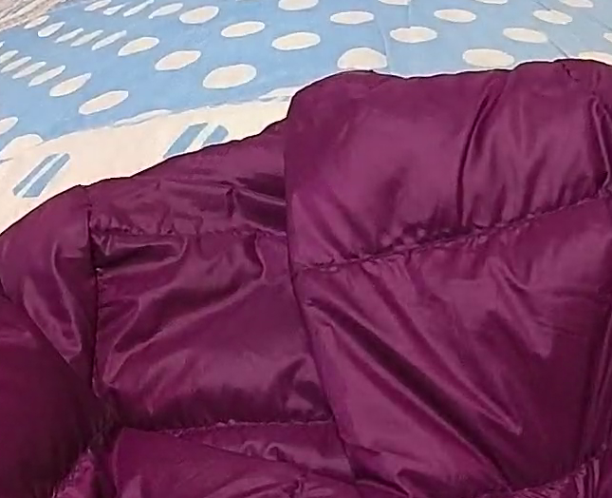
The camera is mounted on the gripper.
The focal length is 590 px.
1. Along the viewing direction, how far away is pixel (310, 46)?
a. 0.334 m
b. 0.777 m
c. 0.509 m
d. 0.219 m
a
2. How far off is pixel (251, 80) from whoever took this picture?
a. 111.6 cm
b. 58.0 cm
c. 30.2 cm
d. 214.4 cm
c
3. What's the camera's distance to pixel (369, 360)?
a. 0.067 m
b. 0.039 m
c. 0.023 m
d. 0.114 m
d
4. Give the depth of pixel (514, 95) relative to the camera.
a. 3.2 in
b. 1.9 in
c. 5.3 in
c
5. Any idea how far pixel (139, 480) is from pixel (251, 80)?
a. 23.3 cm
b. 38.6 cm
a
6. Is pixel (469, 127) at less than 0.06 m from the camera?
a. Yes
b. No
b
